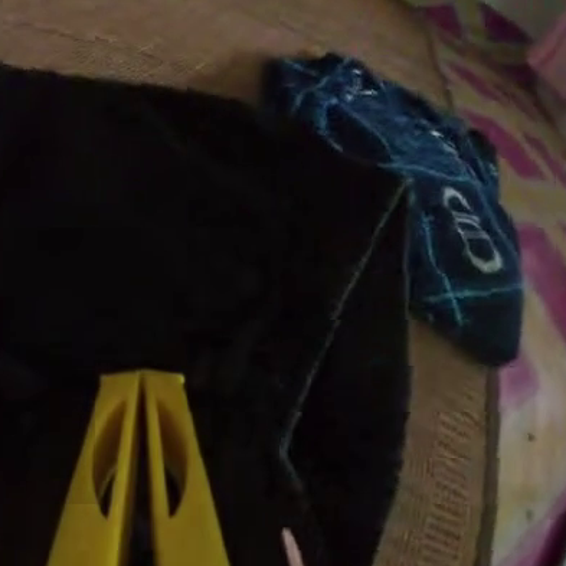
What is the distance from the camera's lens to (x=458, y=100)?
0.807 metres

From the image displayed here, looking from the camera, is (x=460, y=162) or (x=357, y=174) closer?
(x=357, y=174)

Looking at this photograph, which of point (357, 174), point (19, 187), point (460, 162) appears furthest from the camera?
point (460, 162)

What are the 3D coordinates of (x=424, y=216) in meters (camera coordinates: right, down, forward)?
(0.120, -0.057, 0.350)

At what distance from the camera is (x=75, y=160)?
24.3 cm

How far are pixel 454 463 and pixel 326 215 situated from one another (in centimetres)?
19.0

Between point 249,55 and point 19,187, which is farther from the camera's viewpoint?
point 249,55

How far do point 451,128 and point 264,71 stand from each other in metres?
0.253

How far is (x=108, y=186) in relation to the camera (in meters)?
0.240

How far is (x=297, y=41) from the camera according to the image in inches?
24.19

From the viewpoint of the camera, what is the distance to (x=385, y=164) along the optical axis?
352 mm

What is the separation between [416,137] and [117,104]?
29.3 centimetres

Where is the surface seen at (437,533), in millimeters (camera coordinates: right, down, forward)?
(111, 150, 231)

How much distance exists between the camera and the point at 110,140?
0.265m

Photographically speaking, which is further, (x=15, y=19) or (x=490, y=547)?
(x=15, y=19)

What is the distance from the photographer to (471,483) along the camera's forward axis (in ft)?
0.876

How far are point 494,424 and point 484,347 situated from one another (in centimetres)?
6.2

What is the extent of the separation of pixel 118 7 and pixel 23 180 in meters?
0.424

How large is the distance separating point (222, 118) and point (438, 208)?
0.195 meters

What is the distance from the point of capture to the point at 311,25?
0.710m

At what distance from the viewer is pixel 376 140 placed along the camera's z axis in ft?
1.205

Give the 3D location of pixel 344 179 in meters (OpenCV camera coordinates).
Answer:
(0.046, -0.073, 0.298)

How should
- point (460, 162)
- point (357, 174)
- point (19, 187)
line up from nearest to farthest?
point (19, 187)
point (357, 174)
point (460, 162)
